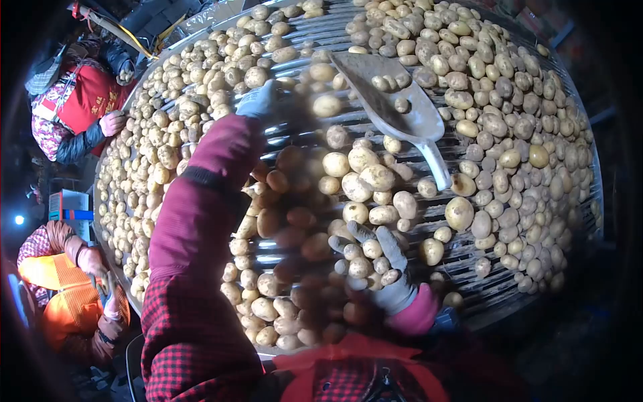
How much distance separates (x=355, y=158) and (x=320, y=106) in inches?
5.10

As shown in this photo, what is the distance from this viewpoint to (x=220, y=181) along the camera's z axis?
243 mm

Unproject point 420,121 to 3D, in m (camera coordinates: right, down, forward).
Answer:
(0.209, -0.165, 0.354)

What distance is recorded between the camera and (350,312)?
341 mm

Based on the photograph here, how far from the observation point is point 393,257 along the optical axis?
10.76 inches

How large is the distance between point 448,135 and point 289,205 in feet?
1.178

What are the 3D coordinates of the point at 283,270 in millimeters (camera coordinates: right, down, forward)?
(-62, 128, 375)

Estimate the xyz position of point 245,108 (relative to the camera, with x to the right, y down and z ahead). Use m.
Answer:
(-0.119, -0.160, 0.306)

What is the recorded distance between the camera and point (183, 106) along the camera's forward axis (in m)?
0.394

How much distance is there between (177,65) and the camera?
18.74 inches

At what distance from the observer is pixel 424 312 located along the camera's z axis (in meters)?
0.249

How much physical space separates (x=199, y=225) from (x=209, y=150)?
0.105 m

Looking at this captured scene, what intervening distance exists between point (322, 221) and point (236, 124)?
0.744 feet

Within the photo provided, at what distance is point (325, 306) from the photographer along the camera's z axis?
14.26 inches

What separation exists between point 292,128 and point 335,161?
0.429ft

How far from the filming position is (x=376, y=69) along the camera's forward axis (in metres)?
0.368

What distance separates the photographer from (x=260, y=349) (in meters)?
0.370

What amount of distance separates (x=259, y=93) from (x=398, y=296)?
0.406 m
